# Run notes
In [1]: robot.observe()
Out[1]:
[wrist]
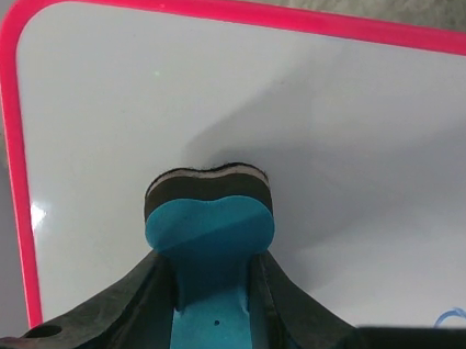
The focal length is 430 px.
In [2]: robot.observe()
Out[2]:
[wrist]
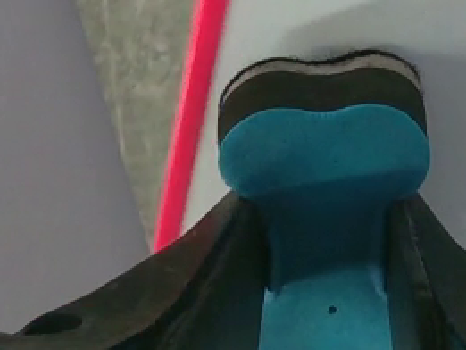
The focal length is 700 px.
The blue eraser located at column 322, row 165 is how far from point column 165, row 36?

About 46.7 cm.

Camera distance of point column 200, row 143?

About 16.8 cm.

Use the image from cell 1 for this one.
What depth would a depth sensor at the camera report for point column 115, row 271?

About 16.4 cm.

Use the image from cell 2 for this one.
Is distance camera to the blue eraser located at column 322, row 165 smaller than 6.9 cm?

No.

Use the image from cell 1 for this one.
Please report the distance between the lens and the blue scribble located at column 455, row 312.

About 15.7 cm.

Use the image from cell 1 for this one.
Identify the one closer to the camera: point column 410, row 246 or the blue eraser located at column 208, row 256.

The blue eraser located at column 208, row 256.

